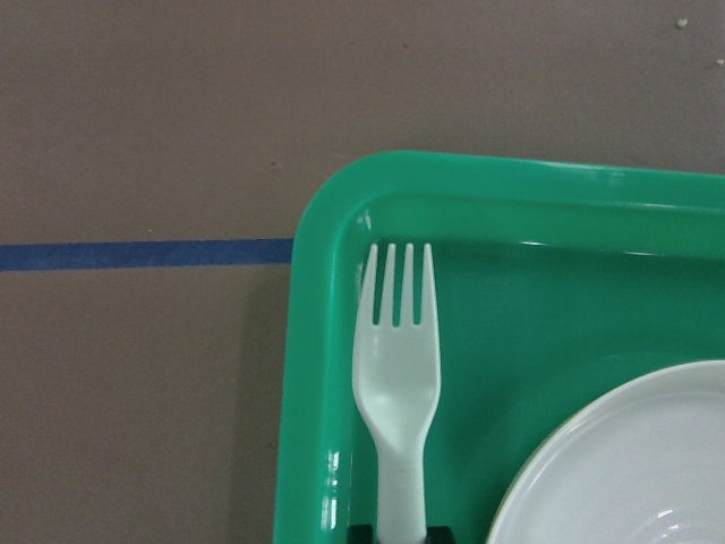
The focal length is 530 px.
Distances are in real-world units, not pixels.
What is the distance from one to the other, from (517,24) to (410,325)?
0.134 metres

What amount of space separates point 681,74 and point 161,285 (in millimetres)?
223

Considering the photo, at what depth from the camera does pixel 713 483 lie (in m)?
0.186

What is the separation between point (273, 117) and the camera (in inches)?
7.93

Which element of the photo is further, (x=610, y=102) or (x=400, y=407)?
(x=610, y=102)

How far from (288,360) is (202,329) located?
0.048 meters

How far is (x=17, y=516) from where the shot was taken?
0.183m

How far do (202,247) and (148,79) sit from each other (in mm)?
67

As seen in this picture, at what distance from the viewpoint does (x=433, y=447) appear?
188 mm

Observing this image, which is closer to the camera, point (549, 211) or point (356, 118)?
point (549, 211)

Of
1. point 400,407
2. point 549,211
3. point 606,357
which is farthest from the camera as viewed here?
point 606,357

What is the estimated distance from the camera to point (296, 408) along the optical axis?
0.161 metres

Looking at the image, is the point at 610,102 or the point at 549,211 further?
the point at 610,102

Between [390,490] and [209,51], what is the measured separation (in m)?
0.169

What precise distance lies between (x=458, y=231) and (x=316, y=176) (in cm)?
5.7

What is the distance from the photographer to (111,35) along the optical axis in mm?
199

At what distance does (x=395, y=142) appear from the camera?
8.04 inches

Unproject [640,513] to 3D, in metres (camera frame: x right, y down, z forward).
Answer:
(0.097, 0.084, 0.184)

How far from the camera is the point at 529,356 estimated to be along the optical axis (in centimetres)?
19.4

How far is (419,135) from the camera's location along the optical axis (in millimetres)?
205

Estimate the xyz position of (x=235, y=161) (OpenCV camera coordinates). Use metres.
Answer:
(-0.048, -0.043, 0.199)

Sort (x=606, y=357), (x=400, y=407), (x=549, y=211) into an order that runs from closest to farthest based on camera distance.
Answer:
(x=400, y=407)
(x=549, y=211)
(x=606, y=357)

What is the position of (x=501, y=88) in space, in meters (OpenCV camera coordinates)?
(0.055, -0.074, 0.209)
